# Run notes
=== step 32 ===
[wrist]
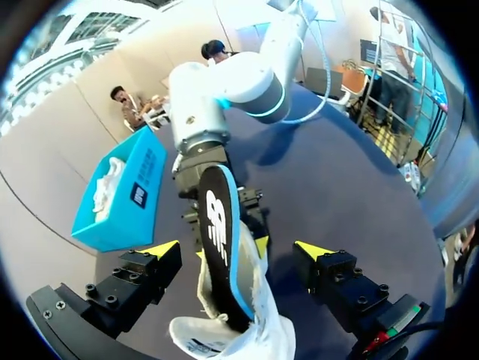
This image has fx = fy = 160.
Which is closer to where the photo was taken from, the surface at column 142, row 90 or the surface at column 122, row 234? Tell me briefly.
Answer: I'd say the surface at column 122, row 234.
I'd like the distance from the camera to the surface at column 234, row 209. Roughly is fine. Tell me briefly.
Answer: 10cm, roughly.
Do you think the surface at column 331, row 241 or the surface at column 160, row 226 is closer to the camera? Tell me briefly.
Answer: The surface at column 331, row 241 is the nearer one.
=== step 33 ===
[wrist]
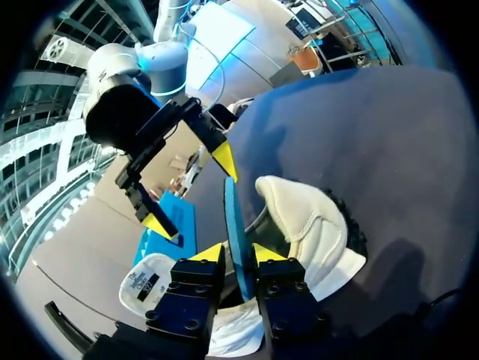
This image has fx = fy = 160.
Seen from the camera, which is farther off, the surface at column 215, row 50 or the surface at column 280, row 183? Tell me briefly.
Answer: the surface at column 215, row 50
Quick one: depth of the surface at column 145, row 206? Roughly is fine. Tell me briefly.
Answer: 15cm or so.
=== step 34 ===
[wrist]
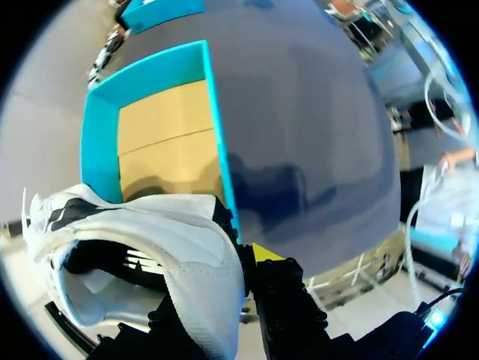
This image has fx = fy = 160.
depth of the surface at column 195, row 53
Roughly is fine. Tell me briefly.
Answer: 23cm, roughly.
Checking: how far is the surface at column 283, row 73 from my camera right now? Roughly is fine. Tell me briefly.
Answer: Approximately 35cm.
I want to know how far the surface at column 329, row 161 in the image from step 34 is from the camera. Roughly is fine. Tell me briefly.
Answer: Roughly 36cm from the viewpoint.
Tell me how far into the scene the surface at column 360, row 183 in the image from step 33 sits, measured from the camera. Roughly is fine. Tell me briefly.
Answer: The depth is 15cm.
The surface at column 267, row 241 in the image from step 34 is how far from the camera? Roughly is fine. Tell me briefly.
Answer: That's 36cm.
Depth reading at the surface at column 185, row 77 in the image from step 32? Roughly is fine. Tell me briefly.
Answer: Somewhere near 23cm.
